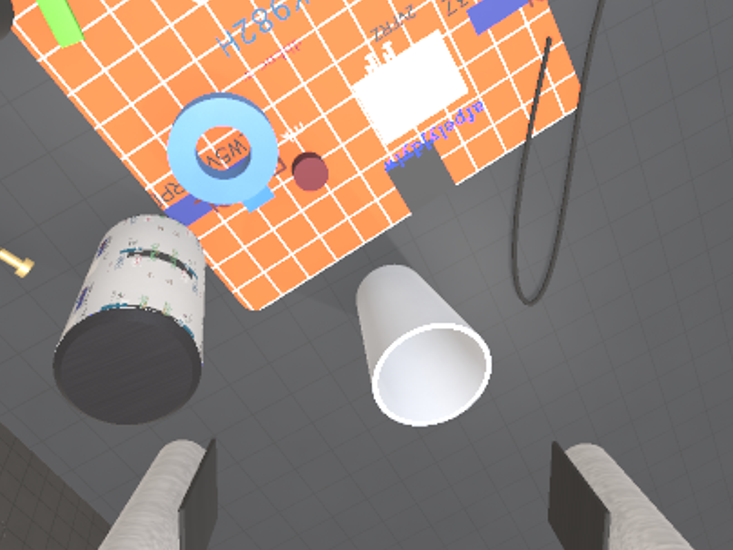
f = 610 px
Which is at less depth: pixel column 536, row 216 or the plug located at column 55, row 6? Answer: That's the plug located at column 55, row 6.
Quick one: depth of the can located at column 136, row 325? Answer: It's about 0.27 m away.
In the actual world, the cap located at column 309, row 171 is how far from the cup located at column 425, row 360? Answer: About 0.15 m.
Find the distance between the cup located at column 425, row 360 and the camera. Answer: Estimated at 0.41 m.
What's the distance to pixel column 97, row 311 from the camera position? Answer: That's 0.27 m.
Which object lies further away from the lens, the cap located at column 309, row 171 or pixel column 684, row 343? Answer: Looks like pixel column 684, row 343.
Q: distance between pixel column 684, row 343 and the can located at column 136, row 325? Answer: Approximately 0.45 m.
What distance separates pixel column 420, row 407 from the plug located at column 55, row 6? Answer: It comes to 0.30 m.
